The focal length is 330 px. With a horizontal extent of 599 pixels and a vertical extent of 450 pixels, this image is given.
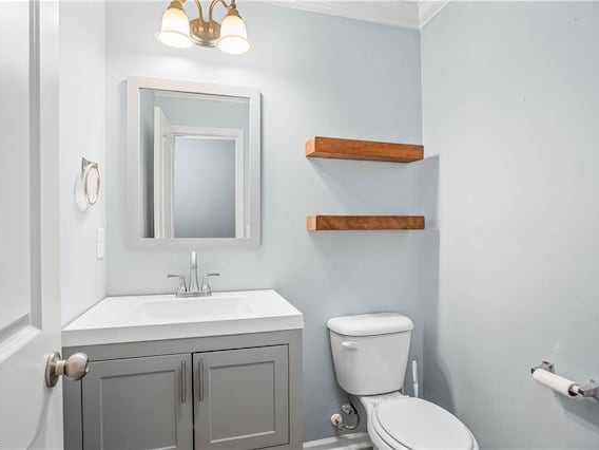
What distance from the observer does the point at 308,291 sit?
1.78m

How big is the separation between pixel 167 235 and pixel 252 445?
974 mm

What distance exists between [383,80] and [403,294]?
1.25m

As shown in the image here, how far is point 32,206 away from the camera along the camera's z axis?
21.0 inches

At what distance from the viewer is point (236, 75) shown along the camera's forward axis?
5.55 ft

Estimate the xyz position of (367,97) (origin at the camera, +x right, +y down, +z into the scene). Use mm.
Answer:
(391, -733, 1913)

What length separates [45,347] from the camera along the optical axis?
0.58 meters

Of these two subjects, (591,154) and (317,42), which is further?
(317,42)

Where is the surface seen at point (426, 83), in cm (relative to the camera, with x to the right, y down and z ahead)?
(75, -83, 196)

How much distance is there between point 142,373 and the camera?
3.61ft

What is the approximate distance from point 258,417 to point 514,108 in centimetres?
161

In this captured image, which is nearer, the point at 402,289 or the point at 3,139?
the point at 3,139

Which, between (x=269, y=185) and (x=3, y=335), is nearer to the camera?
(x=3, y=335)

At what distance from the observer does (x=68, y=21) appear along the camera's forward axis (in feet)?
3.60

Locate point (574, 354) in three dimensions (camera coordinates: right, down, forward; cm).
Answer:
(96, 45, 118)

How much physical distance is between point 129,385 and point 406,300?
4.89ft

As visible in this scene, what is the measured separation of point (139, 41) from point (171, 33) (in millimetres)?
306

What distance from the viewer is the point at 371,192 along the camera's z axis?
1.91 m

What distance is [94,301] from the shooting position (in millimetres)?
1352

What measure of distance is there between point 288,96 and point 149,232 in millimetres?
1005

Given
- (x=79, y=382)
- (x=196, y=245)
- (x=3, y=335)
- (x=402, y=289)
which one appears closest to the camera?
(x=3, y=335)

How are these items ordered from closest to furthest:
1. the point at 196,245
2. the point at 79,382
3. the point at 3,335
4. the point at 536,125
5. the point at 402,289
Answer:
the point at 3,335, the point at 79,382, the point at 536,125, the point at 196,245, the point at 402,289

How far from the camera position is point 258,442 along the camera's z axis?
1.22 meters
